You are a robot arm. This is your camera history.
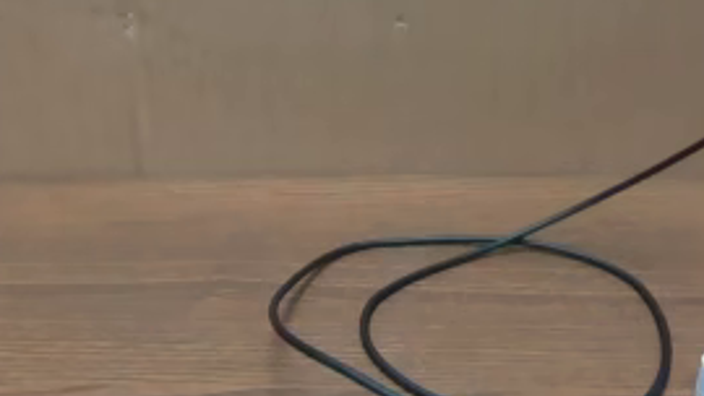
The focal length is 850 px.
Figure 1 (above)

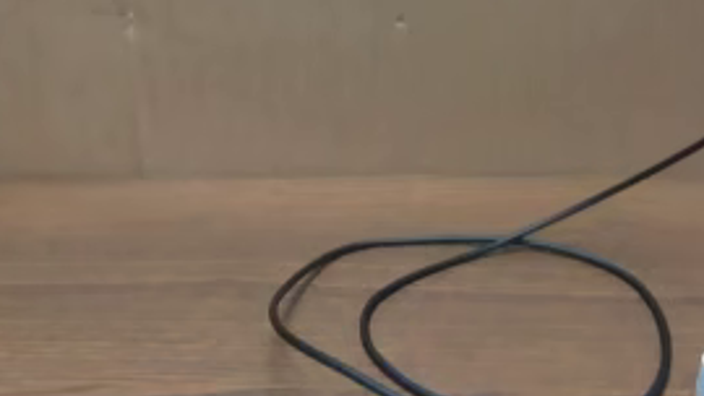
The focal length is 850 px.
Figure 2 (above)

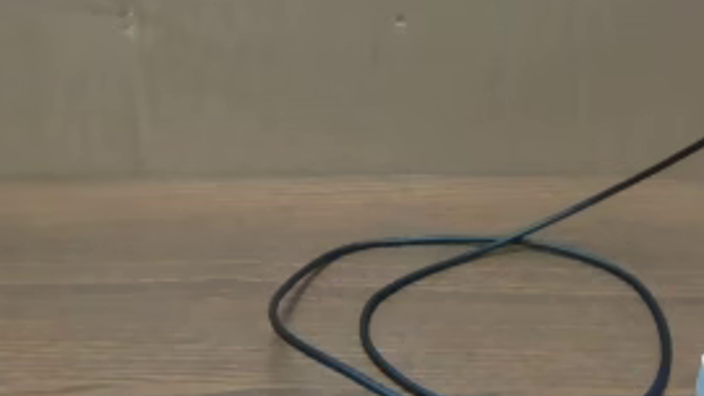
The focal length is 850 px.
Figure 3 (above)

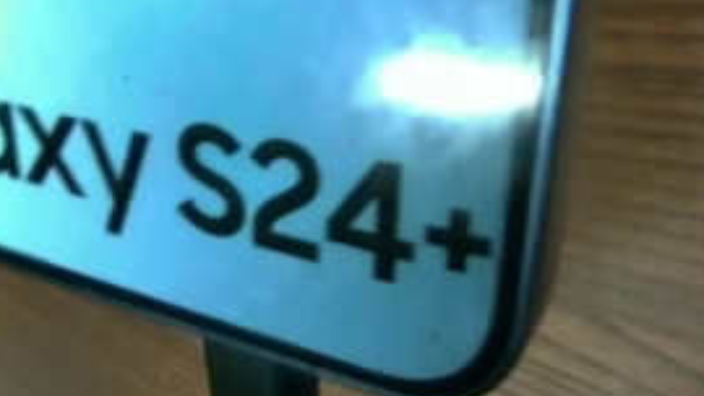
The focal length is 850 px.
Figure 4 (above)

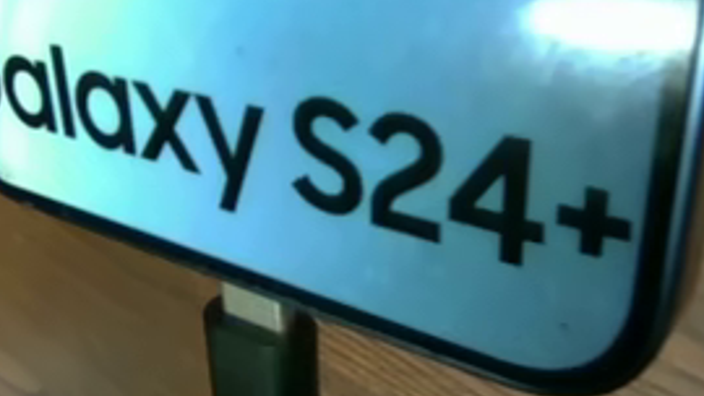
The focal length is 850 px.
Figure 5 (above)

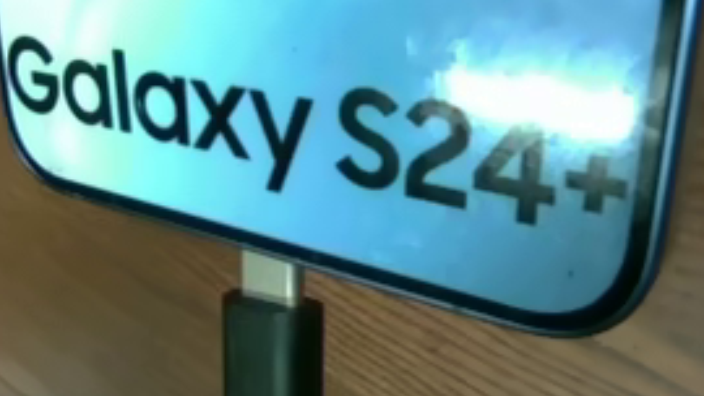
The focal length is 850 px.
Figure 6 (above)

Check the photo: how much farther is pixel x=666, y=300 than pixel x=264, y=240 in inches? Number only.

8.0

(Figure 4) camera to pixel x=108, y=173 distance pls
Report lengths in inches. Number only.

2.6

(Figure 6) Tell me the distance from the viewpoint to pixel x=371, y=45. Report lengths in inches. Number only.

2.8

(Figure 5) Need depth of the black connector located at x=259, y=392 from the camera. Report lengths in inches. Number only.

3.3

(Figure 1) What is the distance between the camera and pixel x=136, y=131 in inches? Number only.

24.7

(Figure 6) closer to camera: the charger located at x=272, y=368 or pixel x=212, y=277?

charger located at x=272, y=368

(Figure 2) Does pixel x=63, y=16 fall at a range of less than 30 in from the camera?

yes

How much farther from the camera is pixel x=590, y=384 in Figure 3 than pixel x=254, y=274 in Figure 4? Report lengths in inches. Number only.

13.5

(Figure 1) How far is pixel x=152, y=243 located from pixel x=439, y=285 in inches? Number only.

7.4

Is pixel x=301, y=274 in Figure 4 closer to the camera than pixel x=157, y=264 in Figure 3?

yes

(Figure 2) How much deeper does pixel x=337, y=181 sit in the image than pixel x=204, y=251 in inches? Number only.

3.9

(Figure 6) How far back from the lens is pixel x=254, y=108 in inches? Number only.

3.1

